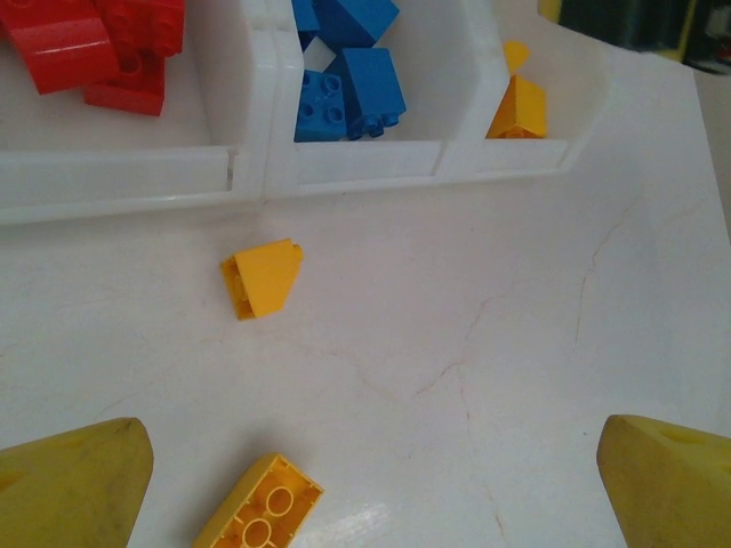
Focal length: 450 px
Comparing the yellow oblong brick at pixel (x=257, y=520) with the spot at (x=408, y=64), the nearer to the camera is the yellow oblong brick at pixel (x=257, y=520).
